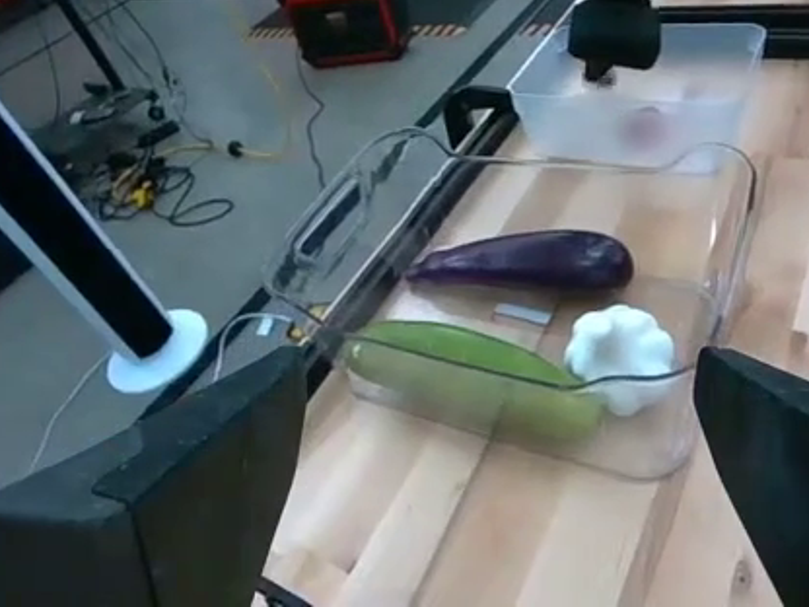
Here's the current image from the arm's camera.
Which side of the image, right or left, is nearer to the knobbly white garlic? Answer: Right.
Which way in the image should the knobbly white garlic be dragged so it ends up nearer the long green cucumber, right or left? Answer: Left.
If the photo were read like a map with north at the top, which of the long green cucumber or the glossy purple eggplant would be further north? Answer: The glossy purple eggplant.
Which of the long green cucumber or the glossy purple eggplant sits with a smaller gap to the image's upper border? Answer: The glossy purple eggplant.
